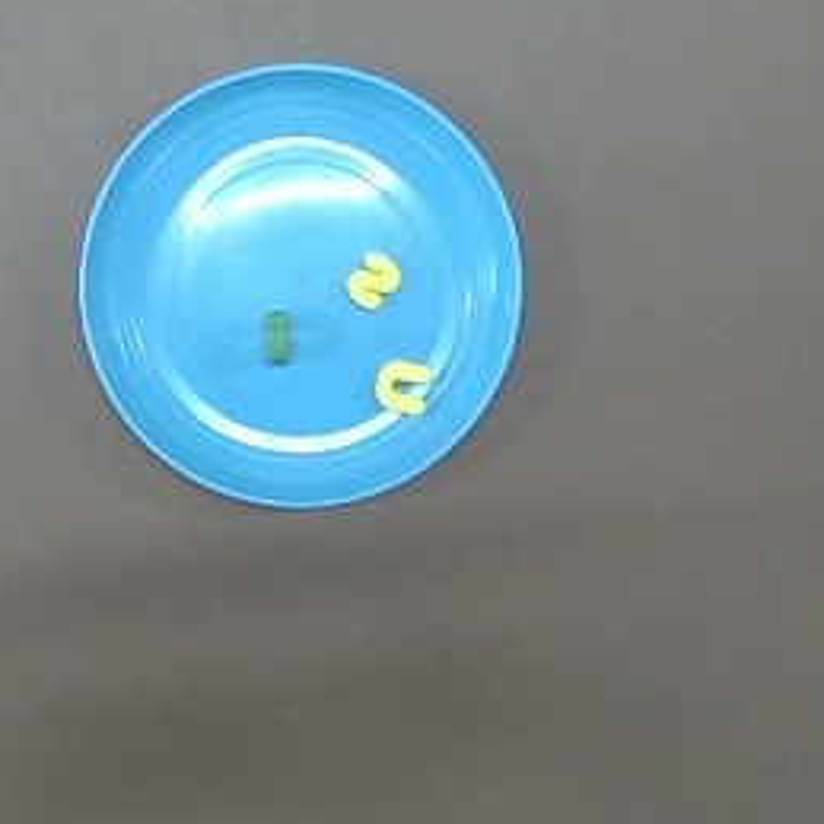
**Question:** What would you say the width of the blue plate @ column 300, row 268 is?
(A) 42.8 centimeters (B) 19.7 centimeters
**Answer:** (B) 19.7 centimeters

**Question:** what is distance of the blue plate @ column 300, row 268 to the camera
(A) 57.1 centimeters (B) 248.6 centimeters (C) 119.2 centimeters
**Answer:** (A) 57.1 centimeters

